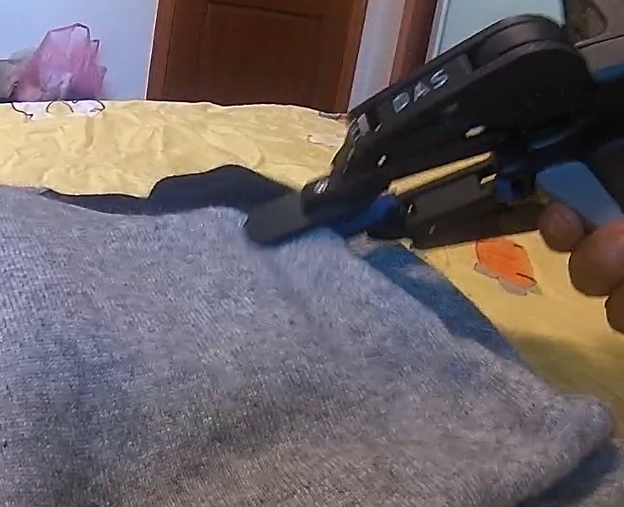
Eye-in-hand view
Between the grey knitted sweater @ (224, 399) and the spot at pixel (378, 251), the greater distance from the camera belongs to the spot at pixel (378, 251).
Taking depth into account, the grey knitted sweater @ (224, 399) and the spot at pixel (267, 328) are four centimetres apart.
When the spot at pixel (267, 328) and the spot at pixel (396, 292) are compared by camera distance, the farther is the spot at pixel (396, 292).
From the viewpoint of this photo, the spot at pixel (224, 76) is two hundred fifty-two centimetres away.
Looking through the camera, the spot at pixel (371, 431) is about seventeen centimetres away.
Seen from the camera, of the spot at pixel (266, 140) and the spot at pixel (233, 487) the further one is the spot at pixel (266, 140).
